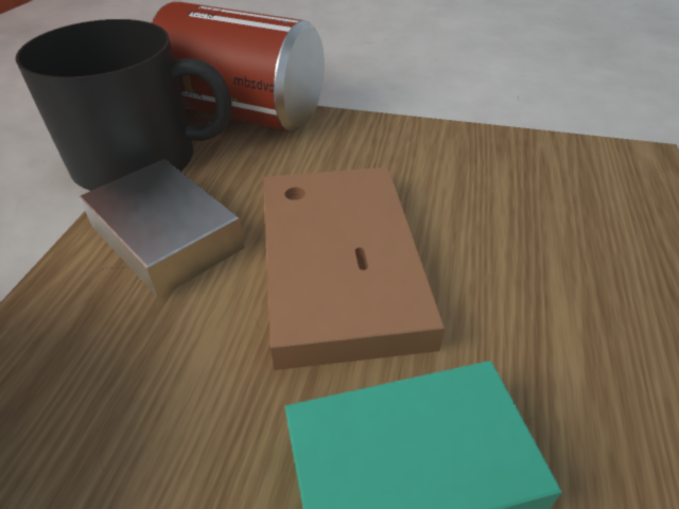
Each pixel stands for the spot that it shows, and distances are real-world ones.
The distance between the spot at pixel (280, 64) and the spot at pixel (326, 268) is 14.9cm.
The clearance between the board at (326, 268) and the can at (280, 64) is 5.6cm.
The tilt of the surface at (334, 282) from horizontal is 0°.
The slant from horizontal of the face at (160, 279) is 90°.
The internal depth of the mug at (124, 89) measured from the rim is 7.3cm.
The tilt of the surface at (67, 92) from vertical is 0°.
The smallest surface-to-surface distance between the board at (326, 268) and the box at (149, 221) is 1.3cm.
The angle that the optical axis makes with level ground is 44°.
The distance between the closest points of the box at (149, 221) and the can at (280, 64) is 6.6cm.
